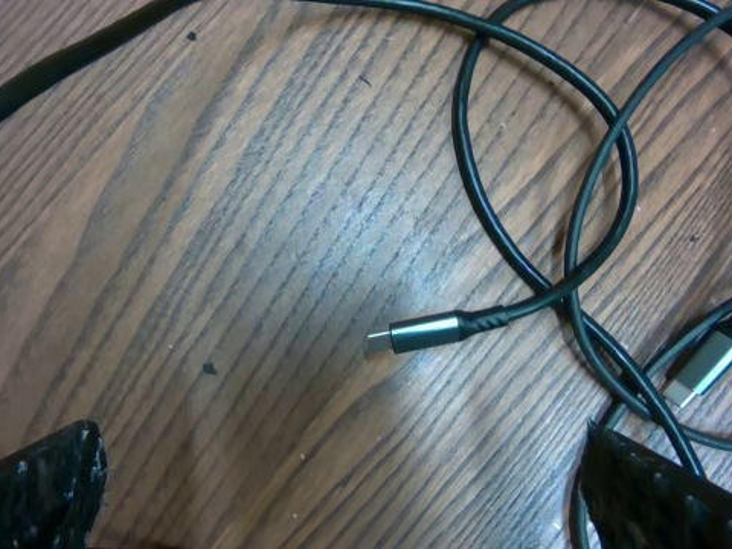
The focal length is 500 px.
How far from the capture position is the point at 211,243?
0.172 meters

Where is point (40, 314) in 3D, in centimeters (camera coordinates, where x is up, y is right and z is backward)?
(-1.4, -11.4, -16.8)

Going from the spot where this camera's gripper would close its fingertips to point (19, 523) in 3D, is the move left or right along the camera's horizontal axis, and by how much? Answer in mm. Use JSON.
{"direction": "left", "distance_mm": 47}

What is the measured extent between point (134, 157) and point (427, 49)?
0.113m

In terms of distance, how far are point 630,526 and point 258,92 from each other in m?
0.166

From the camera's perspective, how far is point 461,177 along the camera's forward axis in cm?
17.7

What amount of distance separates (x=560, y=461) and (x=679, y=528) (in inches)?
4.09

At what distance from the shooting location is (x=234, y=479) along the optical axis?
0.539 ft

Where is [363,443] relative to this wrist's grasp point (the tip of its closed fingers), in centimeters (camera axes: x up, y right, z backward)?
(-2.3, 0.3, -7.2)

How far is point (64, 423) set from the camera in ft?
0.540

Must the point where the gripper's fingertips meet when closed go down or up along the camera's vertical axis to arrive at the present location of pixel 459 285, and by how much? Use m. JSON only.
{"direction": "up", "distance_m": 0.030}

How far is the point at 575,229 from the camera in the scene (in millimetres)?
171

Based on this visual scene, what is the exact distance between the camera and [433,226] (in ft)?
0.575

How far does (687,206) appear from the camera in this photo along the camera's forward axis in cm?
17.9

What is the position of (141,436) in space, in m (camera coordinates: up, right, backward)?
(-0.055, -0.076, -0.165)

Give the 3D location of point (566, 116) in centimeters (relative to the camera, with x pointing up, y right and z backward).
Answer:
(5.7, 7.2, -18.1)

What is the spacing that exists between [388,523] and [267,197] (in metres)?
0.118

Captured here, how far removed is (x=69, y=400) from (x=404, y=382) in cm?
11.5

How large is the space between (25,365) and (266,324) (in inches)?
3.33

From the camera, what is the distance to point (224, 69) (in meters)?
0.179

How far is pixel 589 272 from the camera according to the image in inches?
6.58

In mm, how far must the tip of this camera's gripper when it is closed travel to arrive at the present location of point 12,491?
54
